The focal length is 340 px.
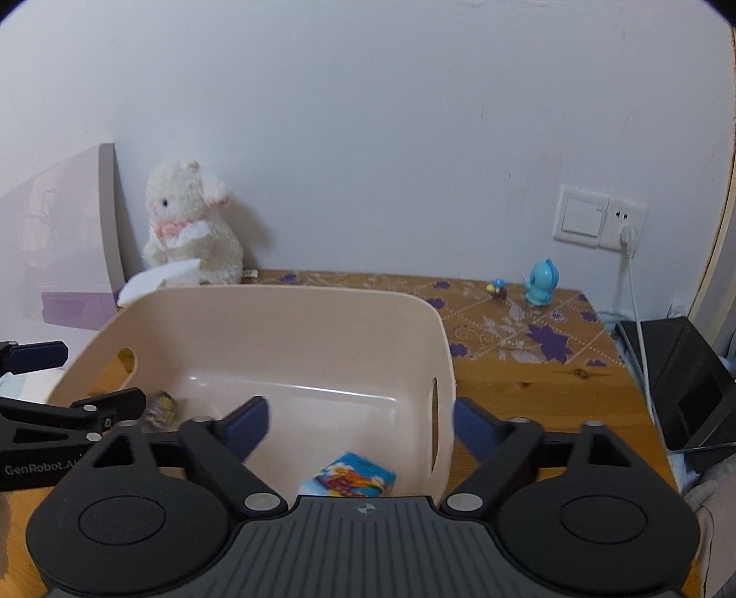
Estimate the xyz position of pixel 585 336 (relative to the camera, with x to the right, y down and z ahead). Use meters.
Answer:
(0.308, 0.018, 0.413)

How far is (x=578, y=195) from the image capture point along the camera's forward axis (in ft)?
1.395

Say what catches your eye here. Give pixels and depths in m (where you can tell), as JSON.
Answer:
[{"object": "blue picture card", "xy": [351, 476], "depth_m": 0.242}, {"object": "black box", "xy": [691, 382]}, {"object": "beige plastic bin", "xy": [257, 312], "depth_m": 0.309}, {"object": "white plush bunny", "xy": [187, 225], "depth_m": 0.433}, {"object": "blue bird toy", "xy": [543, 280], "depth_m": 0.450}, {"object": "small crumpled wrapper", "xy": [160, 409], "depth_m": 0.297}]

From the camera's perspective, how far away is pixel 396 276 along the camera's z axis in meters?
0.554

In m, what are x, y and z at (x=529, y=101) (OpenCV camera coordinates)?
(0.228, -0.308, 0.365)

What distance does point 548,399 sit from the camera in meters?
0.330

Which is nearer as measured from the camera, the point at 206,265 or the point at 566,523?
the point at 566,523

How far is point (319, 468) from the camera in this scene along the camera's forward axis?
27.8 cm

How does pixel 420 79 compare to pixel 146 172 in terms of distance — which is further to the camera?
pixel 146 172

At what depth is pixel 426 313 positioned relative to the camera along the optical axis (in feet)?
0.878

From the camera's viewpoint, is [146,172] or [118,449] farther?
[146,172]

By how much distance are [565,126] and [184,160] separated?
1.819 ft

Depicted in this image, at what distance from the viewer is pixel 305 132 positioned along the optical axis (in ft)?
1.448

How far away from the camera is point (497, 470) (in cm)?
6.8

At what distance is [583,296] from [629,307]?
0.135 metres

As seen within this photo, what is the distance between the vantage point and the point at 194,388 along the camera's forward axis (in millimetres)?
350

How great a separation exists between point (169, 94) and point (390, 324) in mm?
527

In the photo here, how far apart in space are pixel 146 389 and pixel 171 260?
0.210m
